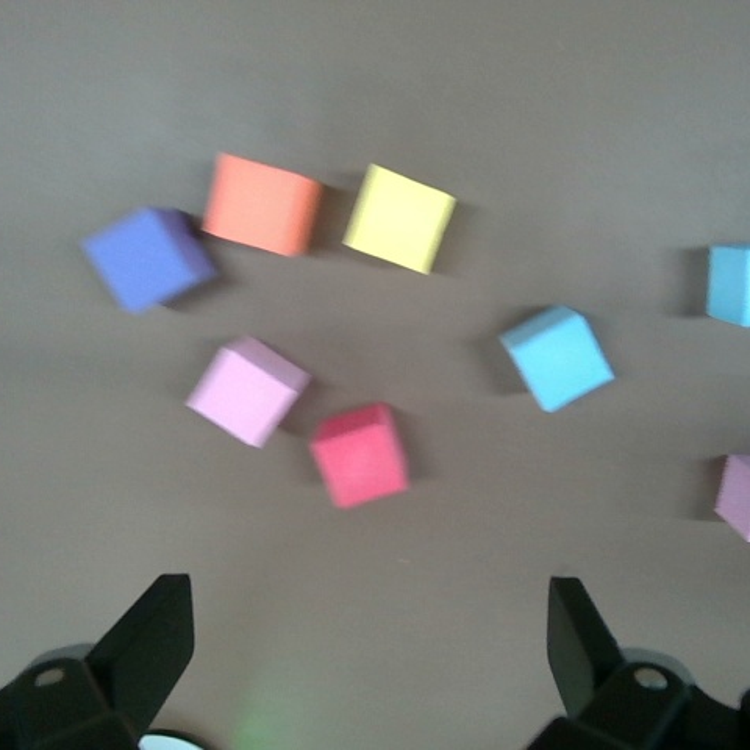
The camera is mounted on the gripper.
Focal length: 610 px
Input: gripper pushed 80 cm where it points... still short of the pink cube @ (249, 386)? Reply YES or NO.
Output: NO
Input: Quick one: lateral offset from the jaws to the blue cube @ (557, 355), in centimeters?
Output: Approximately 12.8 cm right.
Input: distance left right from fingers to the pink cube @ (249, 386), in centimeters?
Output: Roughly 11.7 cm left.
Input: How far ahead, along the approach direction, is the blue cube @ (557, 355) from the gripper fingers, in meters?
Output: Looks like 0.322 m.
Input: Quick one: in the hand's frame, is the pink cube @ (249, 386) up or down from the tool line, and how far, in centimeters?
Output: It's 3.0 cm up.
